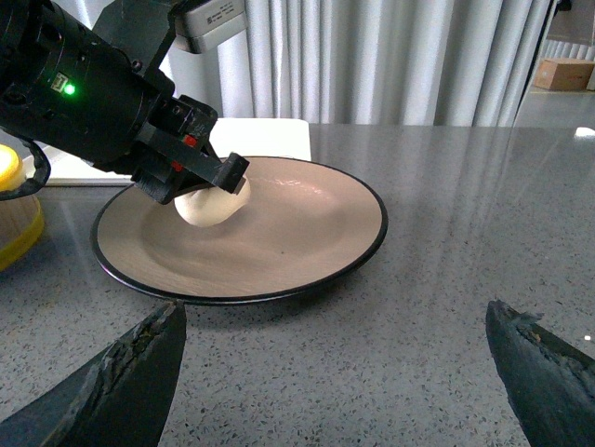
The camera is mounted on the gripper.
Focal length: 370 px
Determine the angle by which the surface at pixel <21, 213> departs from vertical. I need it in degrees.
0

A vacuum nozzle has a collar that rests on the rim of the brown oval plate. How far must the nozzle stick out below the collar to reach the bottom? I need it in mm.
38

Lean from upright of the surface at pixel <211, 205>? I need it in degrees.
8

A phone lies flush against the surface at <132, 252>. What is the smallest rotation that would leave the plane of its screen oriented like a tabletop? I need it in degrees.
31

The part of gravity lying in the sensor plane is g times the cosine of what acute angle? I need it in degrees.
29

